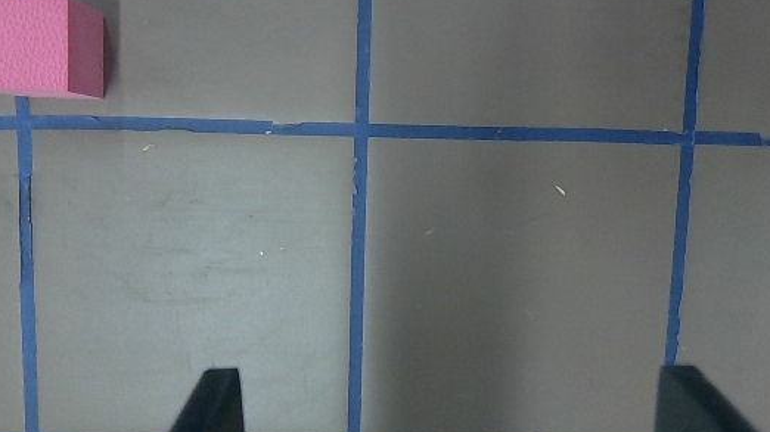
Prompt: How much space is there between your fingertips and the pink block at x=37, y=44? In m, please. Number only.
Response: 0.383

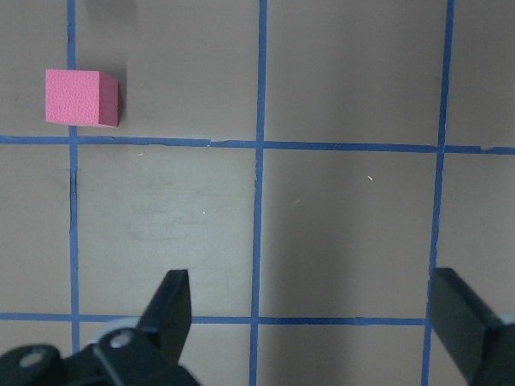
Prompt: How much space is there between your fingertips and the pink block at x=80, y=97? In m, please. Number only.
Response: 0.397

